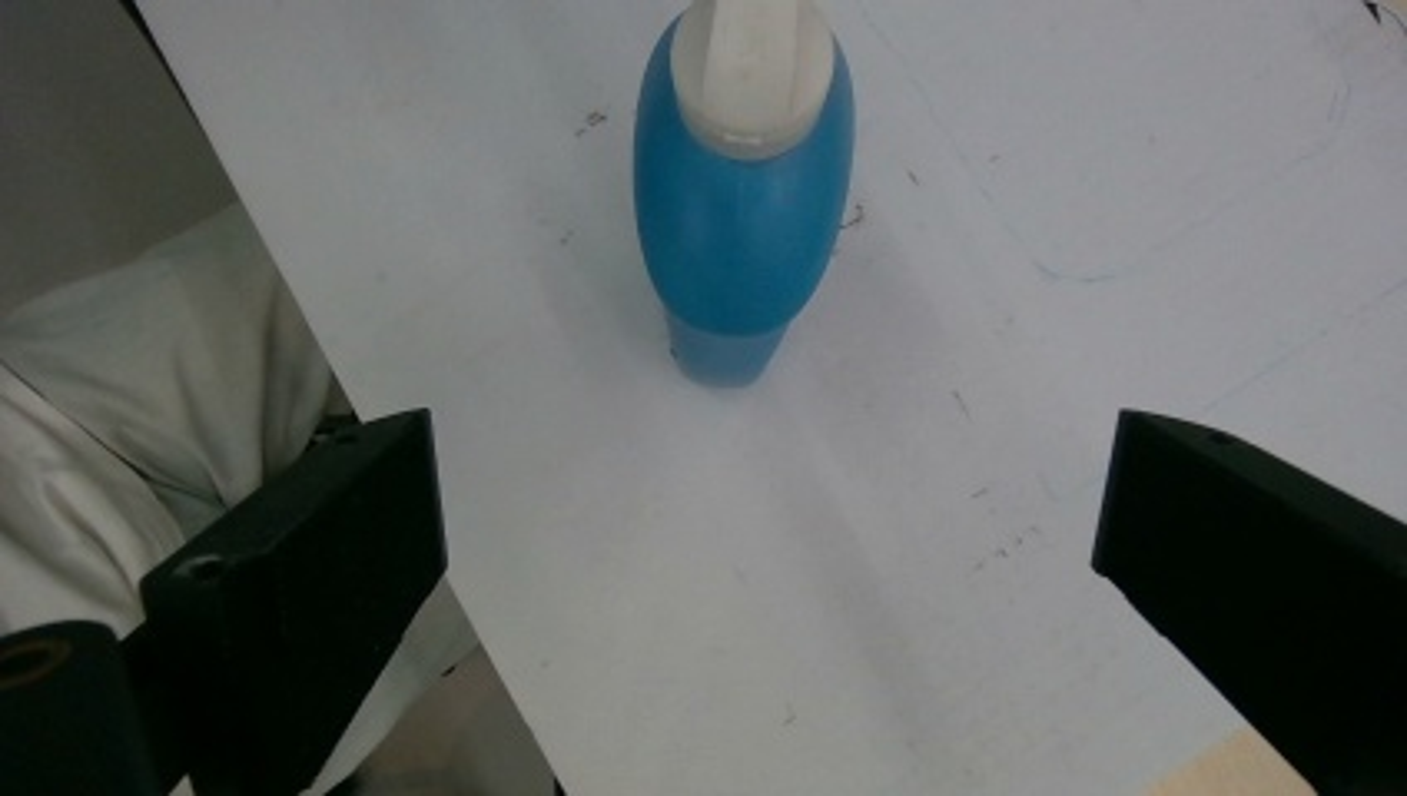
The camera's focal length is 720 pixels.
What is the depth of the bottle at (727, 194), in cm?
17.0
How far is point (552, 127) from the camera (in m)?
0.338
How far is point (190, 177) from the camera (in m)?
1.026
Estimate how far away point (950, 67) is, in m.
0.338
